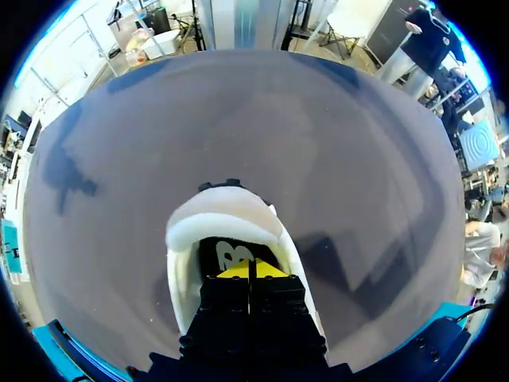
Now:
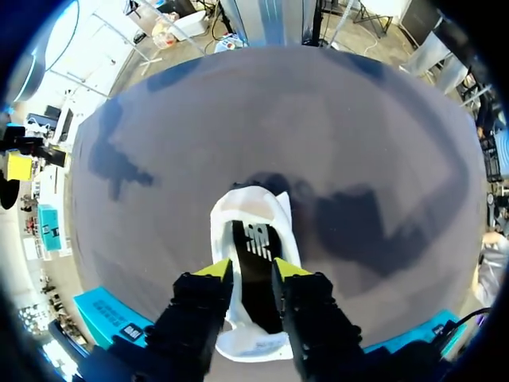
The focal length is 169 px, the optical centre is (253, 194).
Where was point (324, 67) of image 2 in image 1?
[298, 71]
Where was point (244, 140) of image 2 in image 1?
[208, 139]
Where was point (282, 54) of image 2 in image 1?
[255, 57]
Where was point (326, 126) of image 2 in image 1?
[304, 125]
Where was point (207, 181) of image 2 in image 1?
[161, 190]
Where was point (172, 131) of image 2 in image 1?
[126, 132]
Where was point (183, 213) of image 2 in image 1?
[130, 233]
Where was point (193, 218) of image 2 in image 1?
[143, 239]
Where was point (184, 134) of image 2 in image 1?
[138, 135]
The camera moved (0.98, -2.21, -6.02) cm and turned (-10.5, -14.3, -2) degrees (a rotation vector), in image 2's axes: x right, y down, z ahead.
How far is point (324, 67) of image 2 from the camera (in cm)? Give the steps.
Same point in image 1: (298, 71)
Lens distortion: too large to triangulate
Estimated depth ≈ 22.6 cm
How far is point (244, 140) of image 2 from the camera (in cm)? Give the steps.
Same point in image 1: (208, 139)
Lens distortion: small
With the camera's turn undone = (208, 139) rotated by (10.5, 14.3, 2) degrees = (252, 104)
Disparity in y = 104 - 140 = -36 px
Pixels from centre = 104 - 194 = -90 px
Depth = (focal length * move down - pixels from centre * move ahead) / disparity = (169 * (-2.21) - (-90) * (-6.02)) / (-36) = (-373.49 - 541.8) / (-36) = -915.29 / (-36) = 25.4 cm
